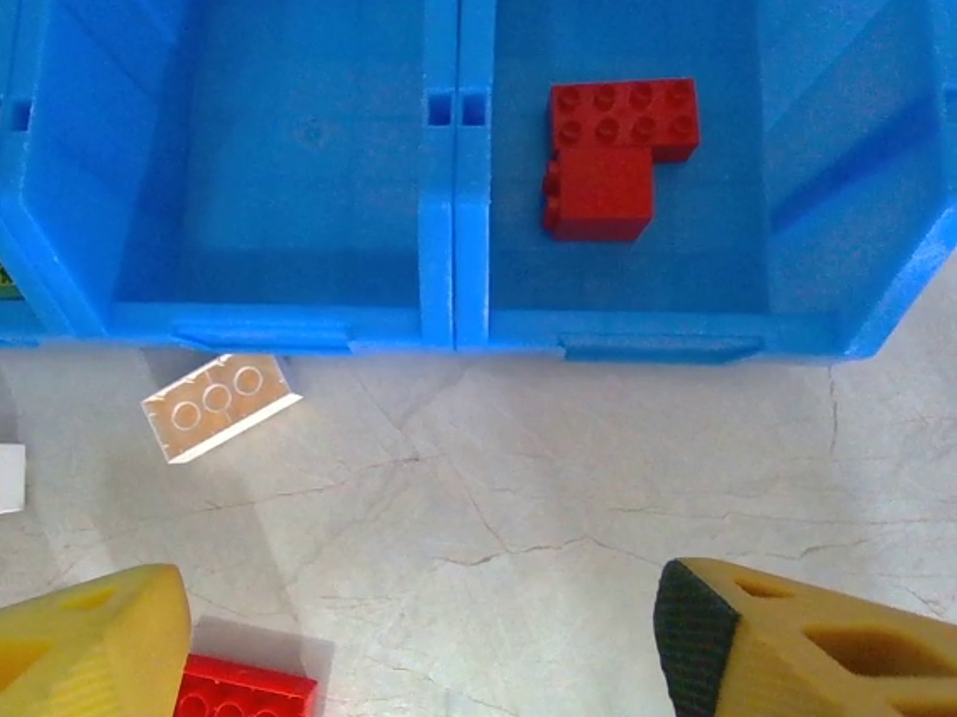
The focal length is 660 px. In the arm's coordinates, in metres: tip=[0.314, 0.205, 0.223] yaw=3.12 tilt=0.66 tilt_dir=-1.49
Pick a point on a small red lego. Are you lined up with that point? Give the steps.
Small red lego: pixel (611, 113)
Where the gripper would land if it went straight down: (459, 518)
Error right in the picture: about 0.074 m
Error up in the picture: about 0.178 m
Picture right, in the arm's axes = (cos(yaw), sin(yaw)) = (cos(3.12), sin(3.12)) = (-1.000, 0.022)
Picture up, in the arm's axes = (-sin(yaw), cos(yaw)) = (-0.022, -1.000)
Move = error right * picture right + error up * picture up = 0.074 * (-1.000, 0.022) + 0.178 * (-0.022, -1.000) = (-0.078, -0.176) m
Target = tip + move = (0.314, 0.205) + (-0.078, -0.176) = (0.236, 0.029) m
Length of the move = sqrt((-0.078)^2 + (-0.176)^2) = 0.193 m
Lined up (within 0.02 m)? 0.193 >= 0.02, so no
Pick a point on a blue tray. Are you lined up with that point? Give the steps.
Blue tray: pixel (794, 239)
Where the gripper would land if it went straight down: (459, 518)
Error right in the picture: about 0.143 m
Error up in the picture: about 0.113 m
Picture right, in the arm's axes = (cos(yaw), sin(yaw)) = (cos(3.12), sin(3.12)) = (-1.000, 0.022)
Picture up, in the arm's axes = (-sin(yaw), cos(yaw)) = (-0.022, -1.000)
Move = error right * picture right + error up * picture up = 0.143 * (-1.000, 0.022) + 0.113 * (-0.022, -1.000) = (-0.145, -0.110) m
Target = tip + move = (0.314, 0.205) + (-0.145, -0.110) = (0.169, 0.095) m
Length of the move = sqrt((-0.145)^2 + (-0.110)^2) = 0.182 m
Lined up (within 0.02 m)? 0.182 >= 0.02, so no
